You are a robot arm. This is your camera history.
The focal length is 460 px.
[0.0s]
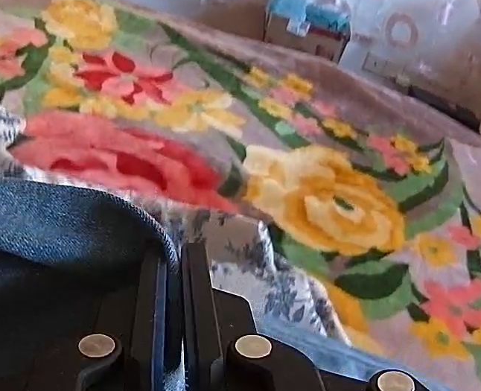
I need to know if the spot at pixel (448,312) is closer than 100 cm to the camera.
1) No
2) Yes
2
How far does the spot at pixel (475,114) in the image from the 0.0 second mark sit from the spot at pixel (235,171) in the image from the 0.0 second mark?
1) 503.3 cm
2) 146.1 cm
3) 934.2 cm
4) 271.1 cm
2
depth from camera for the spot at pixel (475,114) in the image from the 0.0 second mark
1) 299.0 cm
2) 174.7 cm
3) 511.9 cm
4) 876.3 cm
2
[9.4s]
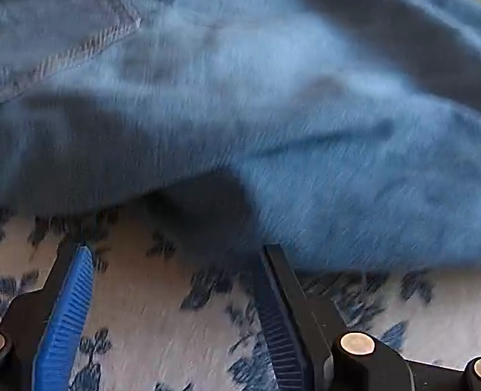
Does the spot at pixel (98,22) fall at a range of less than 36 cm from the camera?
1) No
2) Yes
2
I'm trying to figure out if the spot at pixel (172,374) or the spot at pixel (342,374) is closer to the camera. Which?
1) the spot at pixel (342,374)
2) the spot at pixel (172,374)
1
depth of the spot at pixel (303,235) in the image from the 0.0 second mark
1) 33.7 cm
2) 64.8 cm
2
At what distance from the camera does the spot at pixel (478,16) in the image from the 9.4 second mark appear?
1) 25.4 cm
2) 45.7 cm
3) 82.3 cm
1
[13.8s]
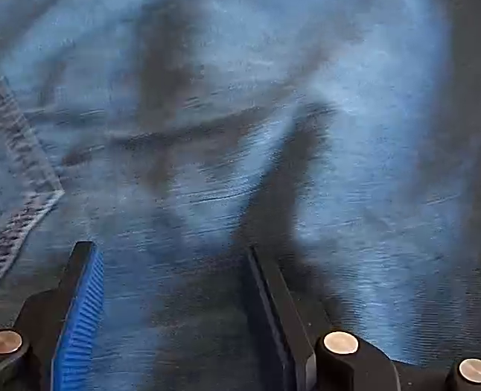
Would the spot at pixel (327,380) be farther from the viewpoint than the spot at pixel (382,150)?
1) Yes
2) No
2
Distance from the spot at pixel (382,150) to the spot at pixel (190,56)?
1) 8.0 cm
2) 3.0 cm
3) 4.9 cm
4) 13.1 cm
1
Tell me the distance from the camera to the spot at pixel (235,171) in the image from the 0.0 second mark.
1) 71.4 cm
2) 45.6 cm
1
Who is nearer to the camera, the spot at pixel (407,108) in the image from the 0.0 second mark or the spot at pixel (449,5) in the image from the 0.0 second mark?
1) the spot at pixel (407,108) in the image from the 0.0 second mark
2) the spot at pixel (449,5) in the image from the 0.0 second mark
1
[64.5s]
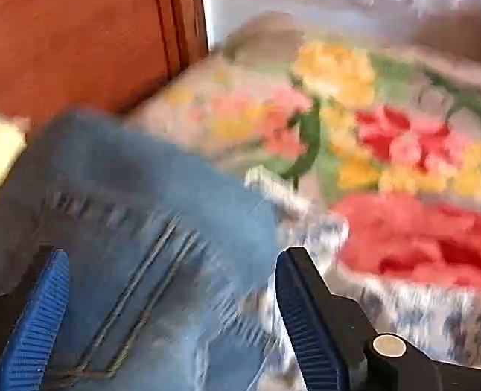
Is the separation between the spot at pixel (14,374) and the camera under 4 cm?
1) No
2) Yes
1
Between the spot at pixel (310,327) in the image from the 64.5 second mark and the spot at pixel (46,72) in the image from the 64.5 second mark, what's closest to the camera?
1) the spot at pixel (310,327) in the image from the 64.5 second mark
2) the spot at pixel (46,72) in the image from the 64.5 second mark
1
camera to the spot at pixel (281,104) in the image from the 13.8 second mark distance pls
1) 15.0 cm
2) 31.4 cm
1
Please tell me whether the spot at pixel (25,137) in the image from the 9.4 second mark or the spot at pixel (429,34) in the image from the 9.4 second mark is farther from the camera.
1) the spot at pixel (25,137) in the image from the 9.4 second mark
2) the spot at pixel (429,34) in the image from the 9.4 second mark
2
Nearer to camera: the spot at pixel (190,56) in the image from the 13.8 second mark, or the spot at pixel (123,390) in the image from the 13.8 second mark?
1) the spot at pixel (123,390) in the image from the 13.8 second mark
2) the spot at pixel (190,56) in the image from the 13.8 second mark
1
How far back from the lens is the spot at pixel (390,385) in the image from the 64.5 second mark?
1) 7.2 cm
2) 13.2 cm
1
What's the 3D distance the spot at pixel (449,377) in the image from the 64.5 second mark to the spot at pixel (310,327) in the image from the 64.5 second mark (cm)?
3.1 cm
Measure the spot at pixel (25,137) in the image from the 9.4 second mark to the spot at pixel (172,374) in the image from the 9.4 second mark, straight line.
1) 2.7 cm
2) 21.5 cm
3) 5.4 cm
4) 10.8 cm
4
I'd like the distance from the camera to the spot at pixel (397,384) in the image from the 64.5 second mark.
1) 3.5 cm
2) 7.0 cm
2
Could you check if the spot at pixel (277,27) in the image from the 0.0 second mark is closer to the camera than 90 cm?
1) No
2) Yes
1
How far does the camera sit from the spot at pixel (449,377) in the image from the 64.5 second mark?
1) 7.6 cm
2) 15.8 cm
1
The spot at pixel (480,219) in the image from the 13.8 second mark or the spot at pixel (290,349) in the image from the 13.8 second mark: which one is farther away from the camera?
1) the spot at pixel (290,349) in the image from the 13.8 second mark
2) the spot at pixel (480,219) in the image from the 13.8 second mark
2
